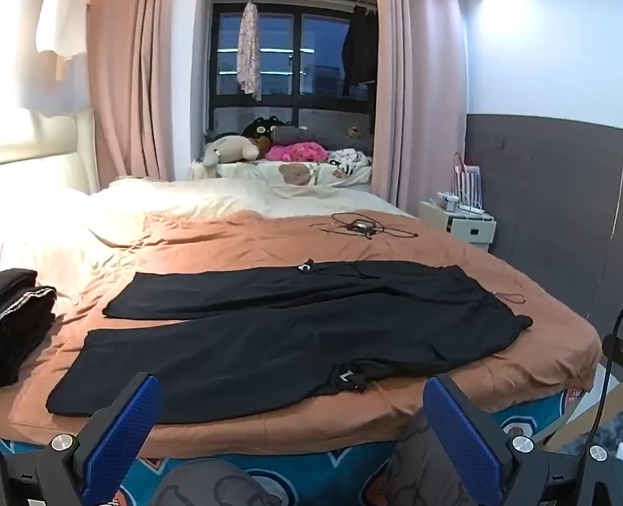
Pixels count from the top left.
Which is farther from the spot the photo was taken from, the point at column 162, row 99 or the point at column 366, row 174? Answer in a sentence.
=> The point at column 366, row 174 is farther.
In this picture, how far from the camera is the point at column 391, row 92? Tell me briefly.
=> Approximately 1.76 m.
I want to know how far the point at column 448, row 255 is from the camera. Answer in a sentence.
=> It's 0.95 m away.
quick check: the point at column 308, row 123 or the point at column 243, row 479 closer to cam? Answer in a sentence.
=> That's the point at column 243, row 479.
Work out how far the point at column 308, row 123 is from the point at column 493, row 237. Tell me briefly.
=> Estimated: 1.76 m.
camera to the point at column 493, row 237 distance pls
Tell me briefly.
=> 1.87 m.
